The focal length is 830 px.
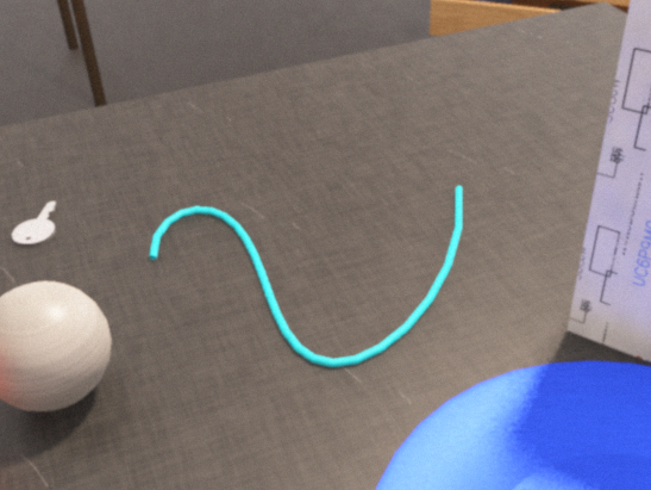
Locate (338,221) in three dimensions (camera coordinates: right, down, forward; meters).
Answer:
(0.009, -0.016, 0.566)

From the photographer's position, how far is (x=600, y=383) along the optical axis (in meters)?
0.42

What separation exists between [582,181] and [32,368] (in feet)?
1.28

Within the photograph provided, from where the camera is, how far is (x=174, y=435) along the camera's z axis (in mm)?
425

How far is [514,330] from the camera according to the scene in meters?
0.47

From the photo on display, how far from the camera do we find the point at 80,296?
0.43m

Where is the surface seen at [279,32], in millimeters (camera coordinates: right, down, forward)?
(-130, -596, 2333)

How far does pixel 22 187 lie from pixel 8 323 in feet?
0.78

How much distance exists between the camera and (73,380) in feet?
1.35

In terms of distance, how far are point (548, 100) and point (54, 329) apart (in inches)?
17.92

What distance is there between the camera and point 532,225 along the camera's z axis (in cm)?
55.3

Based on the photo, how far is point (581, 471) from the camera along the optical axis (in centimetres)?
39.2

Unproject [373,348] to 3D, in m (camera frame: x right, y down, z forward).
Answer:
(0.027, 0.058, 0.462)

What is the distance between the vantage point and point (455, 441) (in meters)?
0.40

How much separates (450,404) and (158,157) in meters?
0.33

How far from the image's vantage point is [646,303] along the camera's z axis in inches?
16.96
